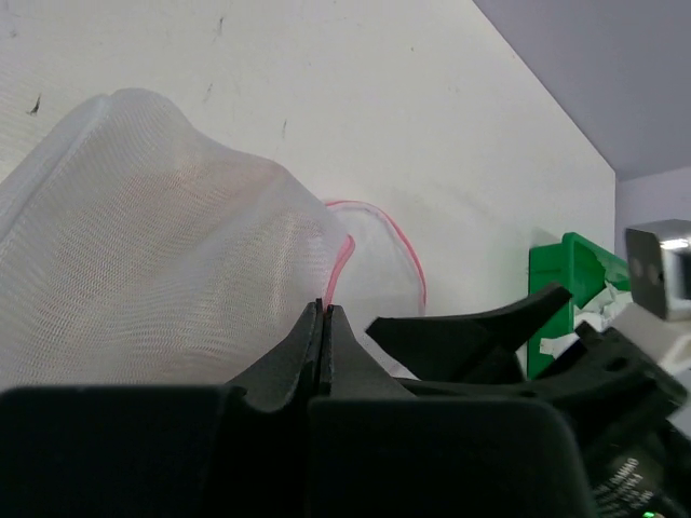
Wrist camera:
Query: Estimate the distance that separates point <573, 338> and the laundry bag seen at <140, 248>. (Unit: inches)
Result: 18.9 in.
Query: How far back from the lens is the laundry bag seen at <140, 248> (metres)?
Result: 0.287 m.
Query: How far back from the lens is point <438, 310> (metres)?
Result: 0.449 m.
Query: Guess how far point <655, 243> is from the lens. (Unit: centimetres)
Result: 18.5 cm.
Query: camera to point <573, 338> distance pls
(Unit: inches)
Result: 19.9 in.
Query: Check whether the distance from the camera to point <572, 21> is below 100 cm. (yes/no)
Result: Yes.
